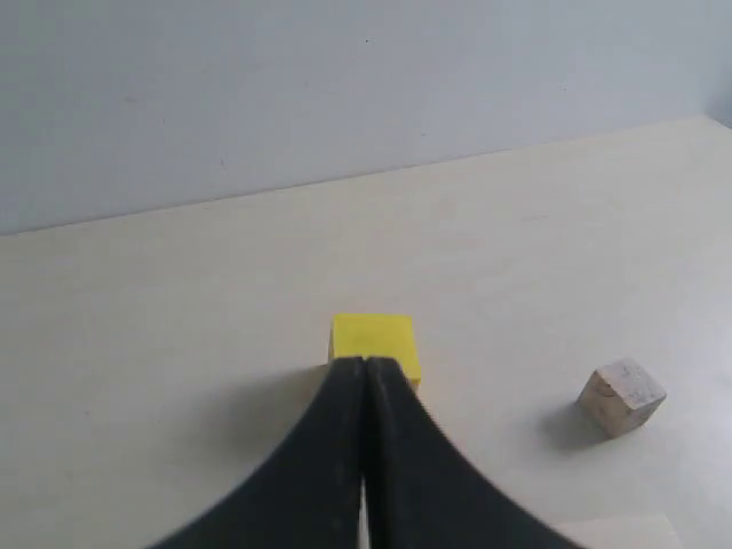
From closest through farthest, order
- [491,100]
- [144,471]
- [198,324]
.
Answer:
[144,471], [198,324], [491,100]

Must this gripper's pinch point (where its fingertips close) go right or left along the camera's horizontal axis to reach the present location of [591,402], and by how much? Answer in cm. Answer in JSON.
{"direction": "right", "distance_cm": 17.9}

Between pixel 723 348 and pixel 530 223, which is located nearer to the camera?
pixel 723 348

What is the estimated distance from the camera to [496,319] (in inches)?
20.71

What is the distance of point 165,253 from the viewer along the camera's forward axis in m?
0.545

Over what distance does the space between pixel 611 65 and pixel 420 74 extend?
0.295 metres

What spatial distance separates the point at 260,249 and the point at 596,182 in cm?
44.7

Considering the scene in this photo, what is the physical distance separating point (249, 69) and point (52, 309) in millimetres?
278

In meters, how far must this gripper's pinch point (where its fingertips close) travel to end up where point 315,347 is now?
0.365

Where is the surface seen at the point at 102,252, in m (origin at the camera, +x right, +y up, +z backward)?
(-0.248, -0.003, -0.537)

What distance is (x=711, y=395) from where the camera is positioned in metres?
0.487

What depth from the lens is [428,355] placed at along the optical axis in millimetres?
485

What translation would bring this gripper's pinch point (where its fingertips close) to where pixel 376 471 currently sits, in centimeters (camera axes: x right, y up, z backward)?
(0.0, -0.2, 3.3)

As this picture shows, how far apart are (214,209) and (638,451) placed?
1.487 ft

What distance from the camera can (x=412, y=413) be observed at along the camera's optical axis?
9.2cm

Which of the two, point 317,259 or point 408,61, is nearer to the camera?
point 317,259

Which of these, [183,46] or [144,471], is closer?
[144,471]

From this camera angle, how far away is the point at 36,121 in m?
0.491

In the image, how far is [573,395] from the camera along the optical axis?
0.470m

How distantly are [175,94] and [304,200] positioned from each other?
17.8 cm

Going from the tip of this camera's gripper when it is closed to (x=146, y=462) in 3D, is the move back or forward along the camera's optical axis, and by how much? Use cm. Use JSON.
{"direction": "forward", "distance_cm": 26.7}

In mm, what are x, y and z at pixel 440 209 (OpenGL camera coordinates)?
(90, 45, -652)

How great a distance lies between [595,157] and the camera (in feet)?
2.580

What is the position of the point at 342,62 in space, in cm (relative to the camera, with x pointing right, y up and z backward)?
(-2.2, 19.1, -57.7)

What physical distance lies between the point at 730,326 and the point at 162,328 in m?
0.531

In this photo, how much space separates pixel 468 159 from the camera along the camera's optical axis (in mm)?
744

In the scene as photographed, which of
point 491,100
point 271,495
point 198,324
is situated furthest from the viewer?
point 491,100
